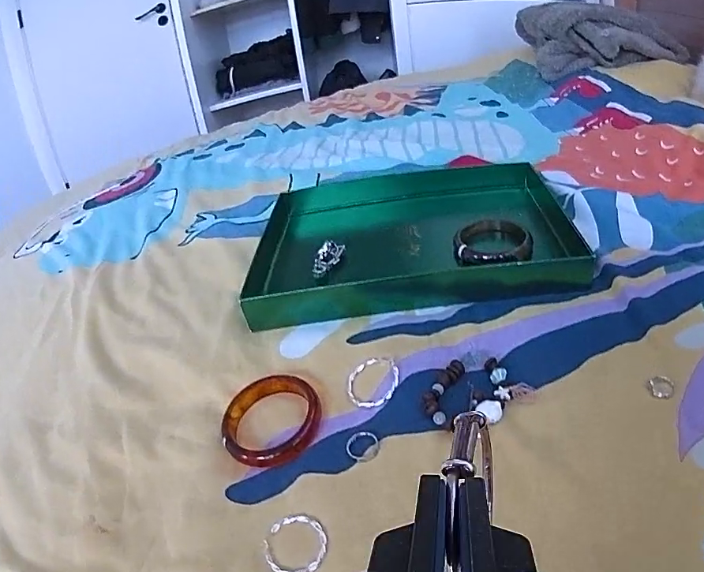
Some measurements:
Q1. Distance, the grey towel seen at (x=589, y=33) to the yellow patterned cover seen at (x=46, y=454), in millimeters?
A1. 1025 millimeters

Q2. The grey towel seen at (x=589, y=33) or the yellow patterned cover seen at (x=46, y=454): which one is nearer the camera?
A2. The yellow patterned cover

Q3. Figure out whether point (x=328, y=450) or the green tray seen at (x=416, y=295) is nearer the camera.
A3. Point (x=328, y=450)

Q4. Tell me the distance from the camera to point (x=611, y=94). (Unit: millimeters)
A4. 682 millimeters

Q5. Checking: how far is point (x=139, y=435) from my camera right now, in millimeters?
A5. 347 millimeters

Q6. Give the 3D distance separating the green tray seen at (x=416, y=295) and point (x=58, y=456). (Unit: millimeters)
A6. 336 millimeters

Q7. Is point (x=58, y=456) nearer to the camera than point (x=556, y=231), or the other way round?
A7. Point (x=58, y=456)

Q8. How much is the distance from point (x=328, y=450) to point (x=556, y=231), in millimeters?
A8. 316 millimeters

